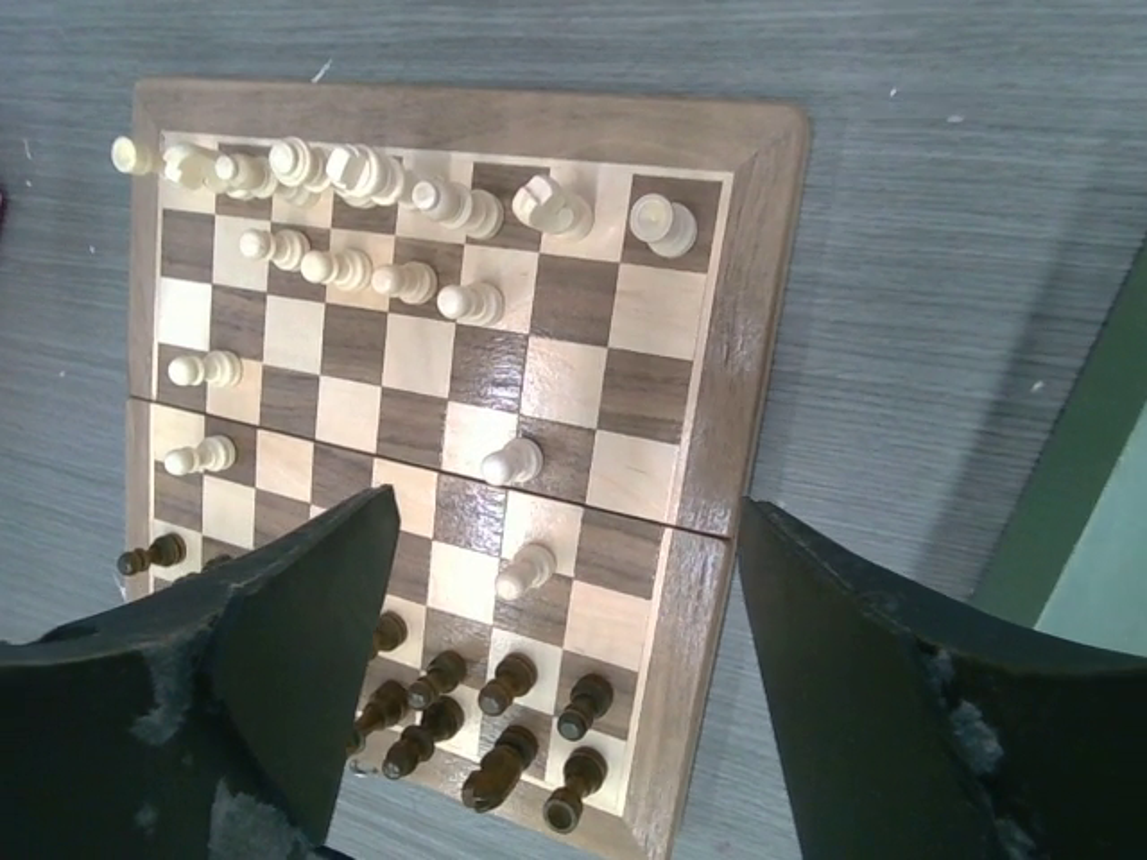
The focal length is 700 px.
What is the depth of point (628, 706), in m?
0.26
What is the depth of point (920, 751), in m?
0.07
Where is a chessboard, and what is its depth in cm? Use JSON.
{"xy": [622, 359], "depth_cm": 24.6}
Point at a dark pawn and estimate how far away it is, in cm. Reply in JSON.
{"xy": [515, 676], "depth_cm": 26.8}
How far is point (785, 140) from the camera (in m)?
0.22
